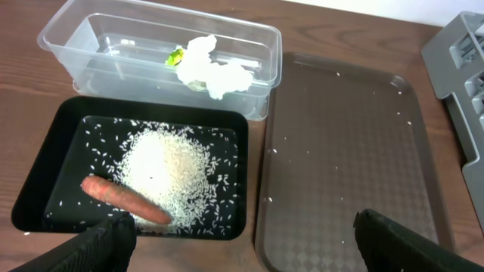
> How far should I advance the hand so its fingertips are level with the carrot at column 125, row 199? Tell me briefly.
175 millimeters ahead.
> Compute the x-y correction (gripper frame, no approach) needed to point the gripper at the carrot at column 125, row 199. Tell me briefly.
It's 153 millimeters left and 140 millimeters down.
